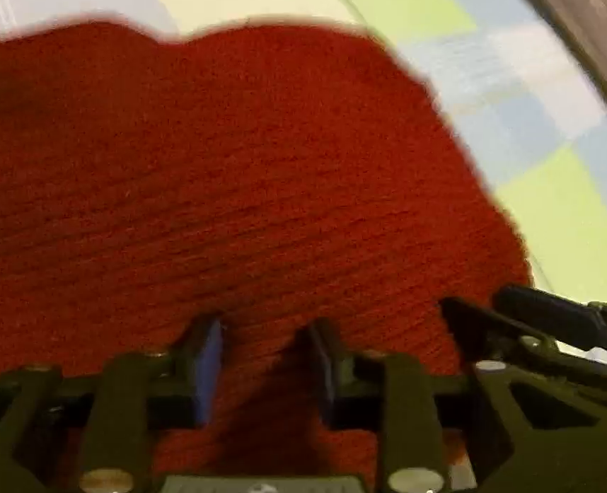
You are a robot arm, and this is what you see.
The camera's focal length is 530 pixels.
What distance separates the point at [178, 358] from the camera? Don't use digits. Eleven centimetres
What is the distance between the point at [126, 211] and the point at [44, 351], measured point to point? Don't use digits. Five centimetres
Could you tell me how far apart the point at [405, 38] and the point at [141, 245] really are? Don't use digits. Thirty-three centimetres
